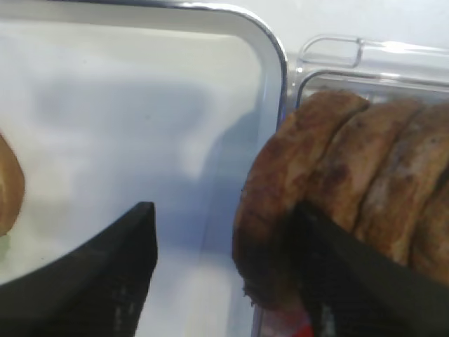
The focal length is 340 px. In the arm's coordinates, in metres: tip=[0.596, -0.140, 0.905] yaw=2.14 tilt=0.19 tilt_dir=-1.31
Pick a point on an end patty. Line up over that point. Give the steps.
End patty: at (278, 210)
Going straight down, the gripper lands at: (247, 164)
Gap right in the picture ~ 0.018 m
Gap up in the picture ~ 0.012 m (measured in the arm's xy plane; from this camera angle, the point appears below the landing spot)
Picture right, in the arm's axes = (cos(yaw), sin(yaw)) = (cos(2.14), sin(2.14)) = (-0.539, 0.842)
Picture up, in the arm's axes = (-sin(yaw), cos(yaw)) = (-0.842, -0.539)
Move = gap right * picture right + gap up * picture up = 0.018 * (-0.539, 0.842) + 0.012 * (-0.842, -0.539) = (-0.020, 0.009) m
Goal = tip + move = (0.596, -0.140) + (-0.020, 0.009) = (0.576, -0.131) m
Distance to move = sqrt((-0.020)**2 + 0.009**2) = 0.022 m
Lined up to begin with (within 0.02 m)? 0.022 >= 0.02, so no
